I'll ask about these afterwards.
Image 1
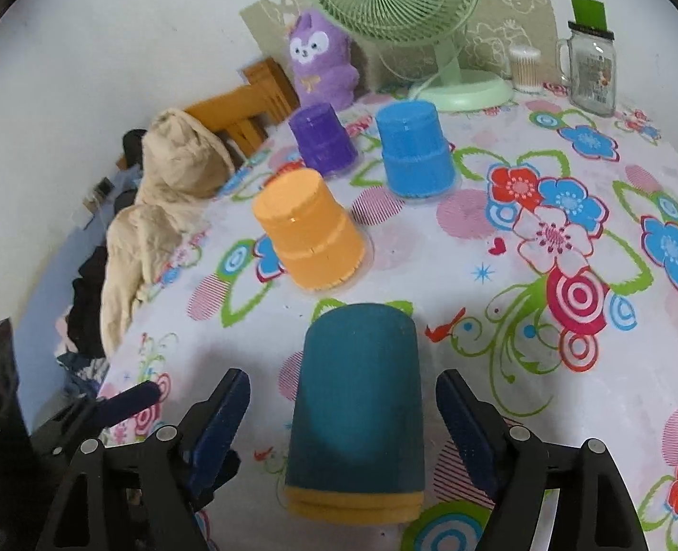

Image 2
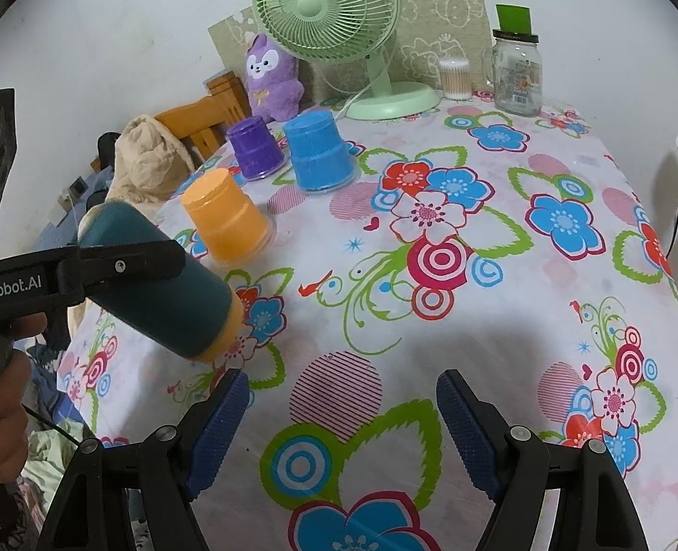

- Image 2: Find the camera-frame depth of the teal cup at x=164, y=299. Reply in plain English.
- Roughly 129 mm from the viewpoint.
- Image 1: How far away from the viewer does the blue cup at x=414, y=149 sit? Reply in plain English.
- Maybe 218 mm.
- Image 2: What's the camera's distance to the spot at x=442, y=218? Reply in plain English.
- Somewhere near 241 mm.
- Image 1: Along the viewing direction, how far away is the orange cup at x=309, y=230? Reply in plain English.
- That's 190 mm.
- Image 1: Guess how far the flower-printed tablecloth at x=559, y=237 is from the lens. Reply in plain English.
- The camera is 178 mm from the flower-printed tablecloth at x=559, y=237.
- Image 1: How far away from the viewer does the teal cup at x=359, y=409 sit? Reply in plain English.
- Around 111 mm.
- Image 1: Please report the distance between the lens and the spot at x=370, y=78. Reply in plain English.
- Close to 505 mm.
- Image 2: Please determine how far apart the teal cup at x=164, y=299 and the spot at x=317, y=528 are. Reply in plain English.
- roughly 149 mm
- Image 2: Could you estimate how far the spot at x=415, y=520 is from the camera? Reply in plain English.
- Roughly 109 mm from the viewpoint.
